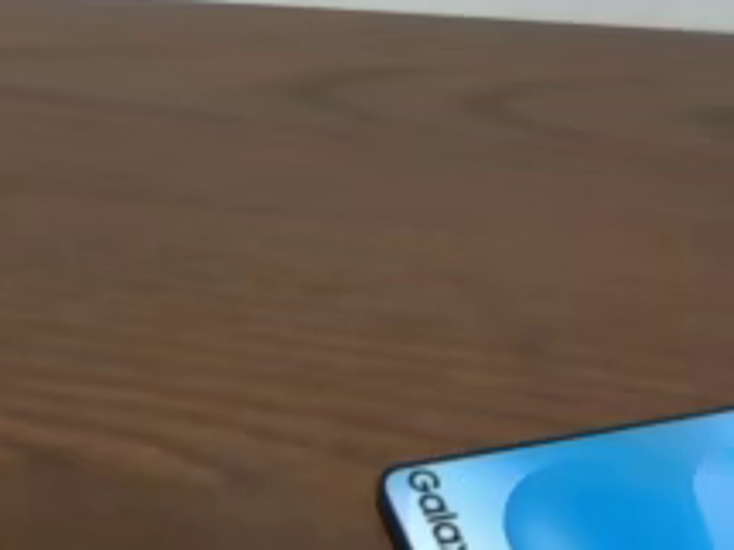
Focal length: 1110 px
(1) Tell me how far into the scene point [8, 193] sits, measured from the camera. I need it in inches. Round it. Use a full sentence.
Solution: From where the picture was taken, point [8, 193] is about 17 inches away.
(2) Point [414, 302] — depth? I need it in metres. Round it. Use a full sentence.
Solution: In camera coordinates, point [414, 302] has a depth of 0.40 metres.
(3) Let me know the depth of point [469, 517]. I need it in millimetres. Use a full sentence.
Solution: The camera is separated from point [469, 517] by 311 millimetres.
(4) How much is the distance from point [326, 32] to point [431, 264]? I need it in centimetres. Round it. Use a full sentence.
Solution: Taking depth into account, point [326, 32] and point [431, 264] are 21 centimetres apart.
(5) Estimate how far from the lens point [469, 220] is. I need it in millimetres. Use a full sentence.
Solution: The distance between the lens and point [469, 220] is 445 millimetres.
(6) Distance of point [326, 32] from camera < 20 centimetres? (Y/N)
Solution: N
